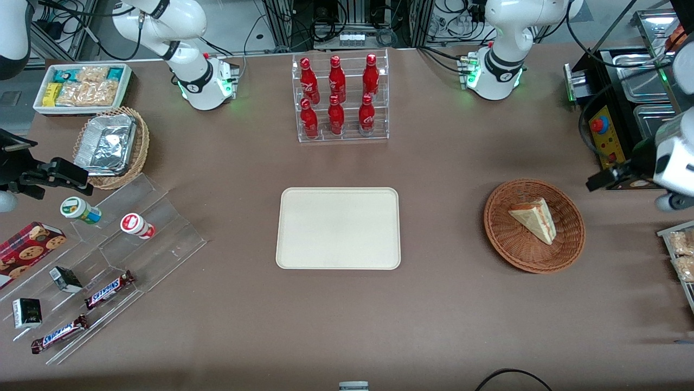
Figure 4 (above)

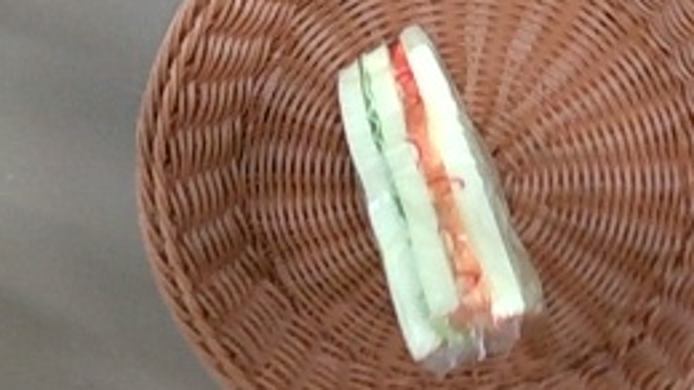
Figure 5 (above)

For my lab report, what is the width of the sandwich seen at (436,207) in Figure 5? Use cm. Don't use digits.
Six centimetres
